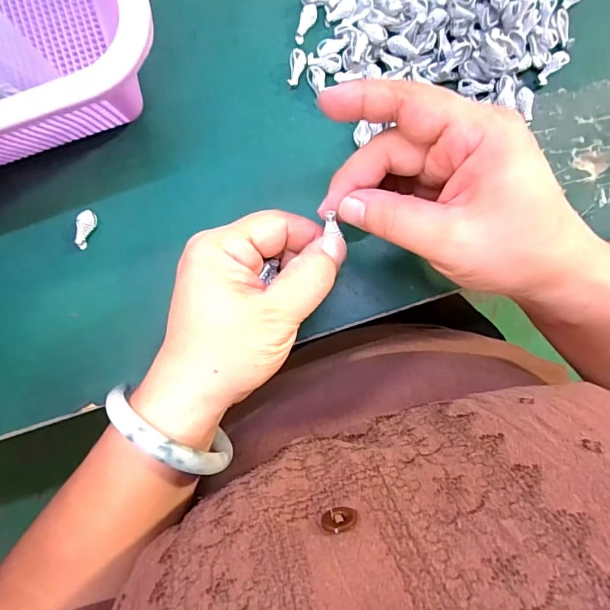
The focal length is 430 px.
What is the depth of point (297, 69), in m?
0.261
